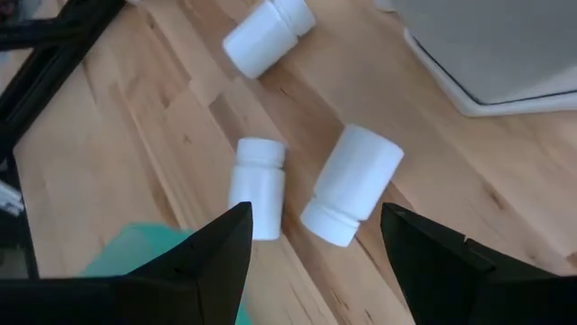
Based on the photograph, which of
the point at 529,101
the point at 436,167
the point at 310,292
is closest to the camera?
the point at 529,101

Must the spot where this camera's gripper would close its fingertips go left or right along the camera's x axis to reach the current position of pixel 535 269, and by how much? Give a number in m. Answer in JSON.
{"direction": "right", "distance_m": 0.041}

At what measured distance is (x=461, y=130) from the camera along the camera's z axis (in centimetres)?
18.4

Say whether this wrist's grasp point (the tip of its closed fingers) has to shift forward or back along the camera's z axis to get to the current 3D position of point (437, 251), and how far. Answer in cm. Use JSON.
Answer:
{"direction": "back", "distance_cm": 3.7}

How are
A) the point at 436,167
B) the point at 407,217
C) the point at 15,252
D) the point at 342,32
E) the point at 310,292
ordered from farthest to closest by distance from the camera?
1. the point at 15,252
2. the point at 342,32
3. the point at 310,292
4. the point at 436,167
5. the point at 407,217

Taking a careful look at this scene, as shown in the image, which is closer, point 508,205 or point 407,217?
point 407,217

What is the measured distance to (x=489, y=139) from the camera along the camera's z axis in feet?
0.580

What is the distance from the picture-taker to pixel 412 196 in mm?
191

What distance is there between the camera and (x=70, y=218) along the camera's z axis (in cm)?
35.4

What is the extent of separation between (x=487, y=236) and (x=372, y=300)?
0.081 metres

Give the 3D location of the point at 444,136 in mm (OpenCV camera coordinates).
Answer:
(97, -17, 188)

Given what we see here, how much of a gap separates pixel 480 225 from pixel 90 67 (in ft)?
1.548

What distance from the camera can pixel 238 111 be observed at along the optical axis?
266 millimetres

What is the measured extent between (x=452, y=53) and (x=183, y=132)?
24.3 centimetres

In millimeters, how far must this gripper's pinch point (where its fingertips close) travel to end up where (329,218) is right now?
69

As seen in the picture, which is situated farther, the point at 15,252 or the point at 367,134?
the point at 15,252

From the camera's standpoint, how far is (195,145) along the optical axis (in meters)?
0.283

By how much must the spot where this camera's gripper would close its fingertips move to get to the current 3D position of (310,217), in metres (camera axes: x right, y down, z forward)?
(0.000, 0.015, 0.073)

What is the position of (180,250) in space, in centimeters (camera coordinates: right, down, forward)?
(-2.7, 2.1, 6.8)

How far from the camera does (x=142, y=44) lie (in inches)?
13.55

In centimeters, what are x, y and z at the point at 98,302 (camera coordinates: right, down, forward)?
(-2.4, 1.7, 3.5)

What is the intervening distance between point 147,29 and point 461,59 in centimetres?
34.7

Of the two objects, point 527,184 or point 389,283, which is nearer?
point 527,184

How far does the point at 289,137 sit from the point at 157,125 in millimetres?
162

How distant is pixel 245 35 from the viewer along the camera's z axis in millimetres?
225

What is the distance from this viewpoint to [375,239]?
7.77 inches
